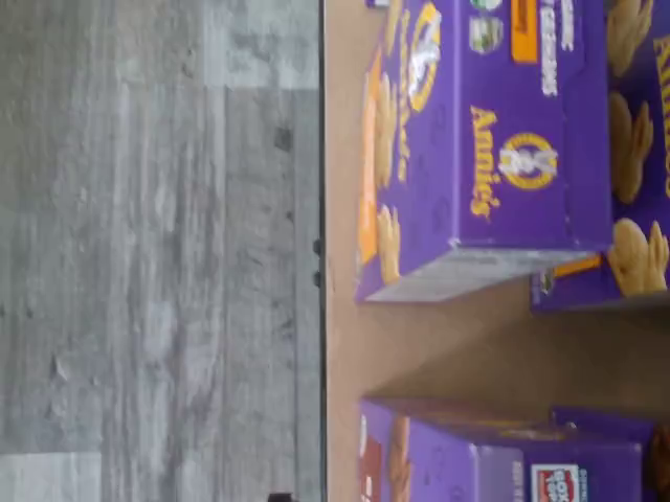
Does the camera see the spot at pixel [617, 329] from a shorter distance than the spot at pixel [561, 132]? No
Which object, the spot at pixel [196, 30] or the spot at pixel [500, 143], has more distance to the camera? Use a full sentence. In this photo, of the spot at pixel [196, 30] and the spot at pixel [500, 143], the more distant one is the spot at pixel [196, 30].
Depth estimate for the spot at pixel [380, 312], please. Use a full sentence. Looking through the camera, the spot at pixel [380, 312] is about 36.7 centimeters away.
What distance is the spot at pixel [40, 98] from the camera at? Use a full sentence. In camera coordinates, the spot at pixel [40, 98] has a depth of 43.1 centimeters.
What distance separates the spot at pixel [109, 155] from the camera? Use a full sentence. The distance between the lens and the spot at pixel [109, 155] is 43.0 centimeters.
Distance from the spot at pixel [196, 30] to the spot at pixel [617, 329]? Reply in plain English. Straight-line distance, the spot at pixel [617, 329] to the spot at pixel [196, 30]: 34.4 centimeters.
